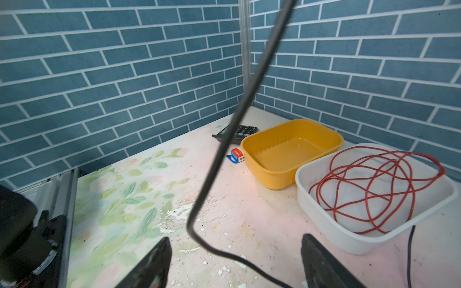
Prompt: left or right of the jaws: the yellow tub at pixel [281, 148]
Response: Right

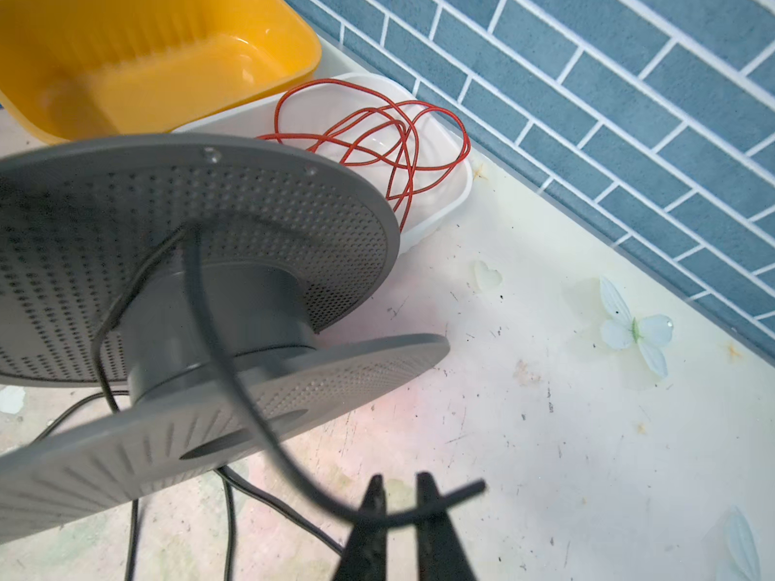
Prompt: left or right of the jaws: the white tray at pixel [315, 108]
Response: Left

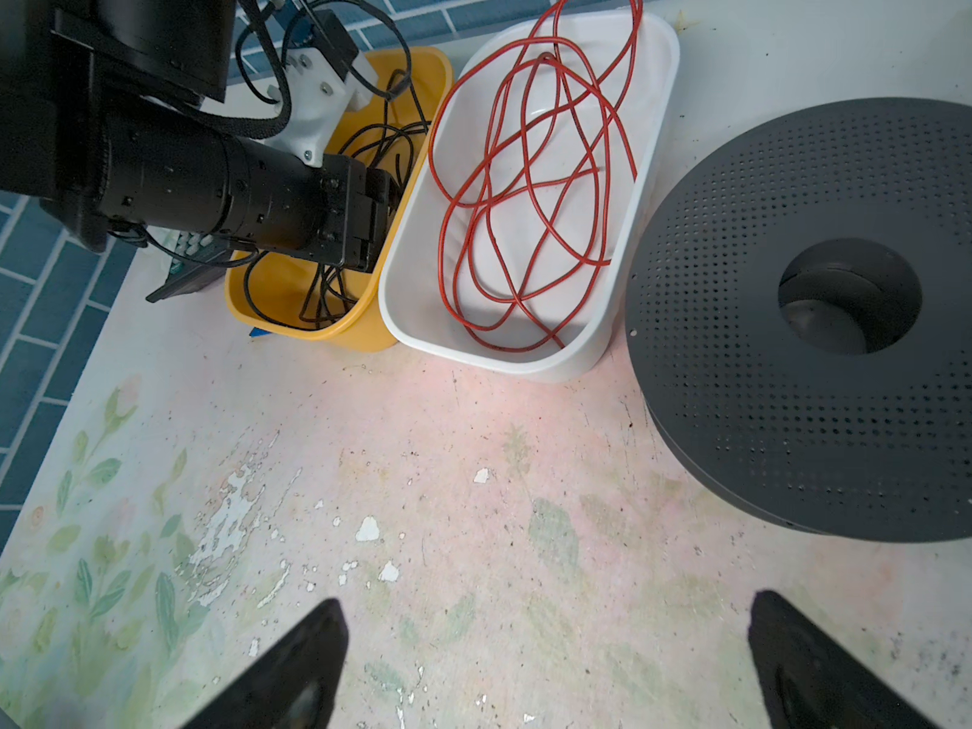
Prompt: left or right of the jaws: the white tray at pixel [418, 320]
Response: Left

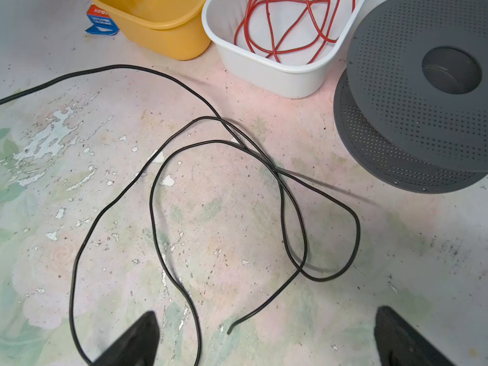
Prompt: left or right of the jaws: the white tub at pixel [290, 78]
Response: Right

